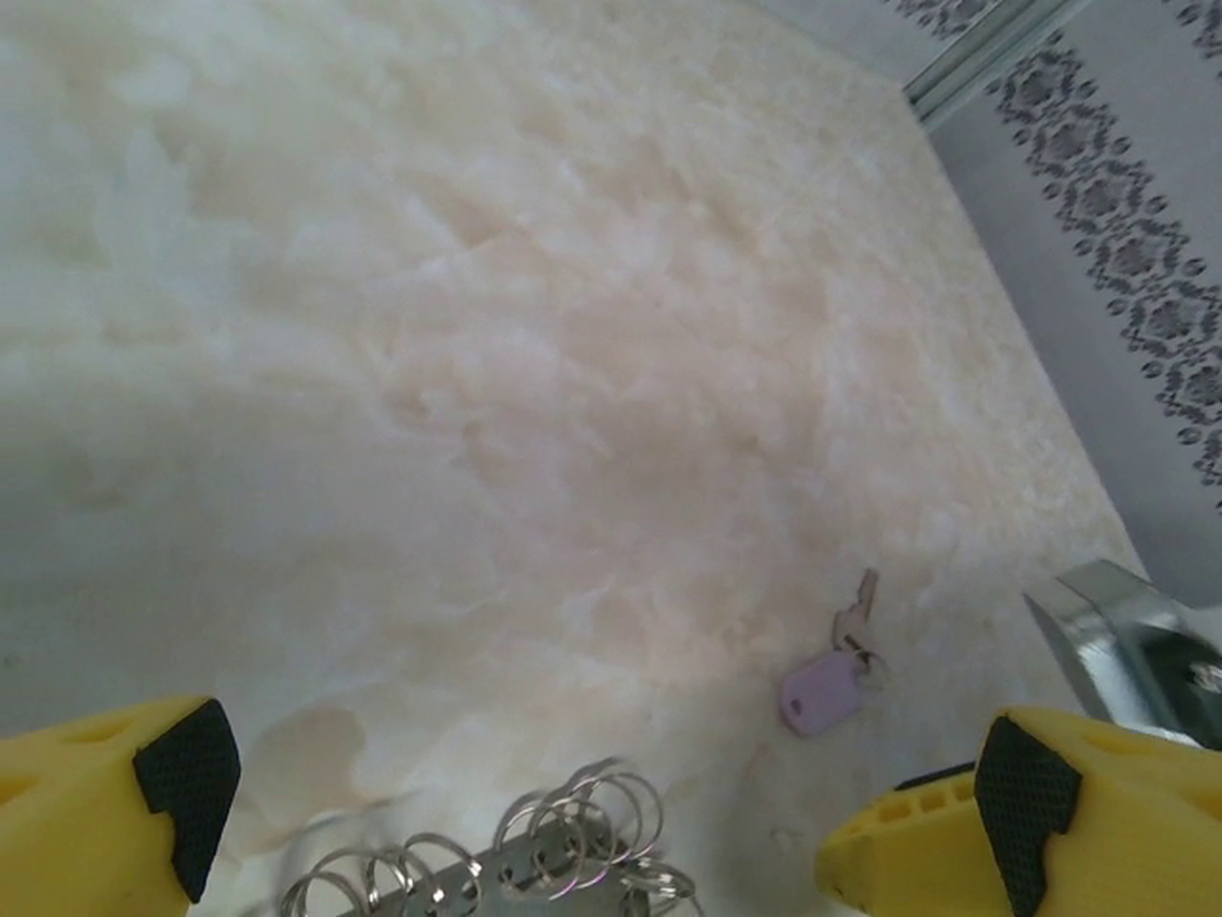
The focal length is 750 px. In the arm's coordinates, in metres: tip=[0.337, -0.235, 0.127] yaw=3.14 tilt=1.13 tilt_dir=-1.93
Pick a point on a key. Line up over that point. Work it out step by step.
Key: at (823, 690)
Spot straight below the gripper: (313, 820)
Gap right in the image ≈ 0.179 m
Gap up in the image ≈ 0.057 m
Image right, in the arm's axes = (cos(yaw), sin(yaw)) = (cos(3.14), sin(3.14)) = (-1.000, 0.002)
Image up, in the arm's axes = (-sin(yaw), cos(yaw)) = (-0.002, -1.000)
Move = gap right · image right + gap up · image up = 0.179 · (-1.000, 0.002) + 0.057 · (-0.002, -1.000) = (-0.179, -0.057) m
Goal = tip + move = (0.337, -0.235) + (-0.179, -0.057) = (0.158, -0.292) m
Length of the move = √((-0.179)² + (-0.057)²) = 0.188 m
Already lined up (within 0.02 m)? 0.188 ≥ 0.02, so no
